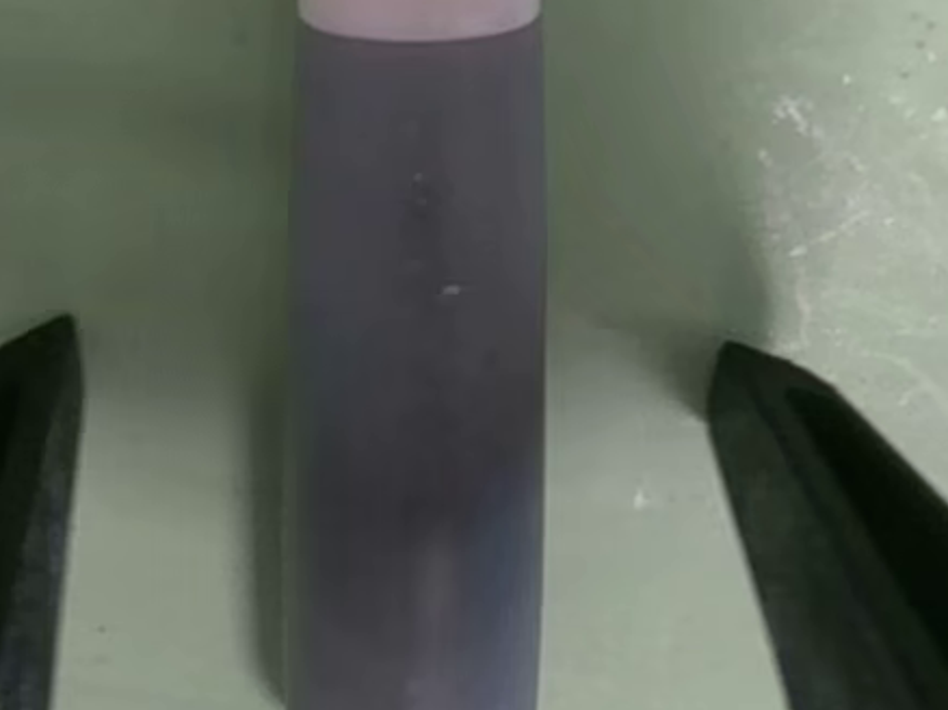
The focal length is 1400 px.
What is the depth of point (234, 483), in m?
0.130
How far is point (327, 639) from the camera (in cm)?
12.2
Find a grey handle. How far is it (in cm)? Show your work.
Position in the image: (418, 343)
Opposite edges: (287, 452), (541, 458)
Size in pixels = sqrt((541 - 287)**2 + (458 - 452)**2) = 254 px
True size ~ 2.1 cm
Distance from the camera = focal length * true size / size in pixels = 1400 * 2.1 / 254 = 11.6 cm
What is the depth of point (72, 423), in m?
0.120
